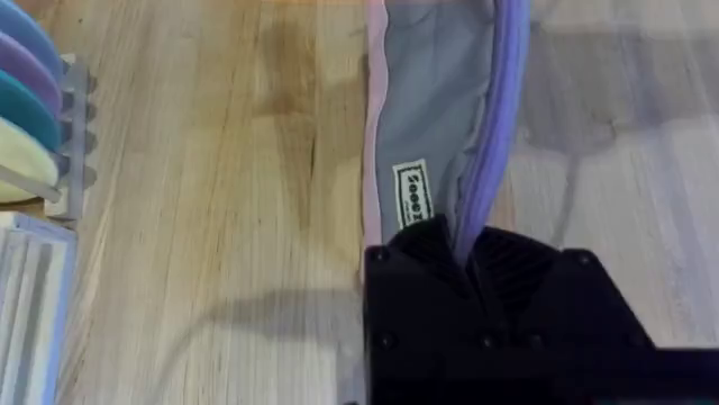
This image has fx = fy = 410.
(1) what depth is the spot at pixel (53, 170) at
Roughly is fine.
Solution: About 0.25m
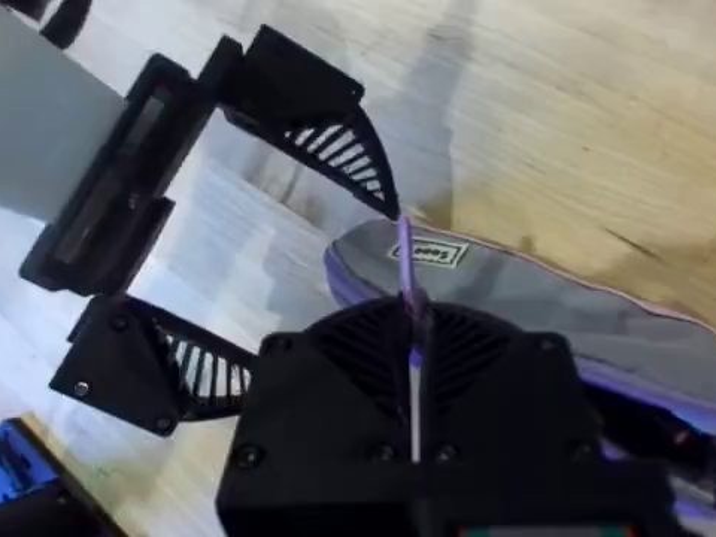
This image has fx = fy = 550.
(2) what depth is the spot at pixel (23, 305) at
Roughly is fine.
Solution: About 0.51m
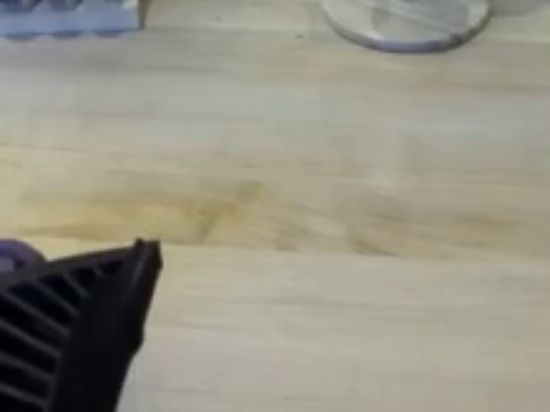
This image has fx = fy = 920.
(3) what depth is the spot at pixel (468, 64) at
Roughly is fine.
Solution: About 0.51m
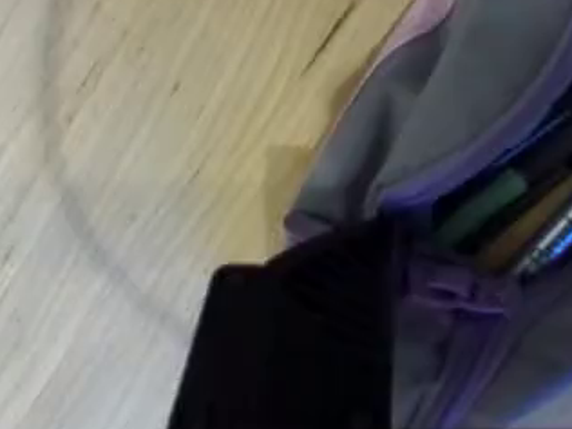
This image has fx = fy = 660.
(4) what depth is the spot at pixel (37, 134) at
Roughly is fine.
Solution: About 0.25m
